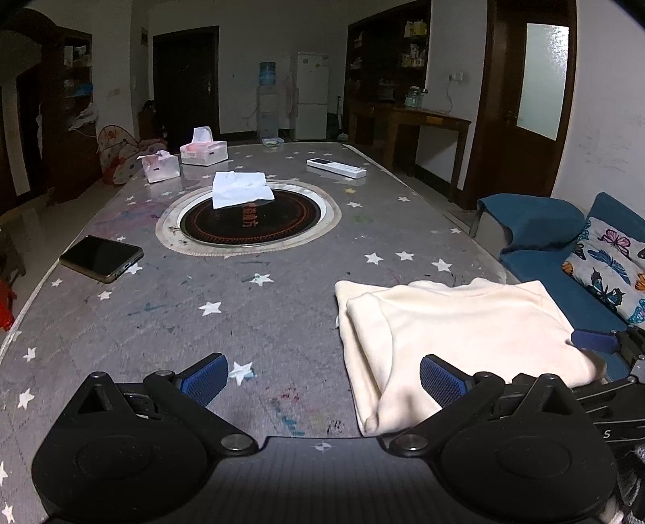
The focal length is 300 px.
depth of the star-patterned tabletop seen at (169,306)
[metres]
Approximately 0.284 m
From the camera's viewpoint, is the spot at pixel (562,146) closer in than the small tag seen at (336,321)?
Nope
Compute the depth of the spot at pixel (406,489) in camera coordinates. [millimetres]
Approximately 45 mm
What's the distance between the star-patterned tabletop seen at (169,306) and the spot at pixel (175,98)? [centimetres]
Approximately 481.5 cm
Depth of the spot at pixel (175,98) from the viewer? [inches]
Approximately 139.1 in
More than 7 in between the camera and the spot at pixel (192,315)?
Yep
